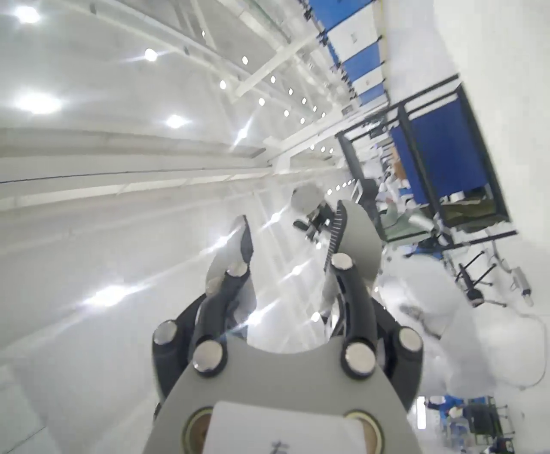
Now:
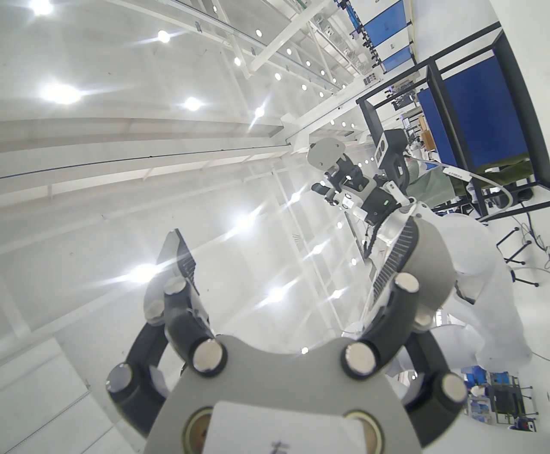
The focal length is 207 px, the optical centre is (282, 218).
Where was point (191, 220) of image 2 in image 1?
[168, 238]
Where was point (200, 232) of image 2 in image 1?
[176, 251]
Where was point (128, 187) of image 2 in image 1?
[101, 202]
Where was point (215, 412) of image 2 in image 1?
on the gripper
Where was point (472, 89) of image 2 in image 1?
[437, 128]
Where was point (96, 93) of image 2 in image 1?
[75, 105]
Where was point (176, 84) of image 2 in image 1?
[161, 102]
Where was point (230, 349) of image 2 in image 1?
on the gripper
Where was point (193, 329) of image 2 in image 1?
on the gripper
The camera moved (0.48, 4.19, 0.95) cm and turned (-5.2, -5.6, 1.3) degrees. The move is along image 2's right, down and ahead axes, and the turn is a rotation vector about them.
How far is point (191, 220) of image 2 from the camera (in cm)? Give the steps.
In image 1: (168, 238)
Lens distortion: small
With the camera's turn undone = (168, 238) rotated by (5.2, 5.6, -1.3) degrees = (194, 221)
Shift in x = 194 - 191 = 3 px, too small to triangulate
Depth ≈ 437.7 cm
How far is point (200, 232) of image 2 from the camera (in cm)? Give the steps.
In image 1: (176, 251)
Lens distortion: small
With the camera's turn undone = (176, 251) rotated by (5.2, 5.6, -1.3) degrees = (202, 233)
Shift in x = 202 - 200 = 2 px, too small to triangulate
Depth ≈ 440.4 cm
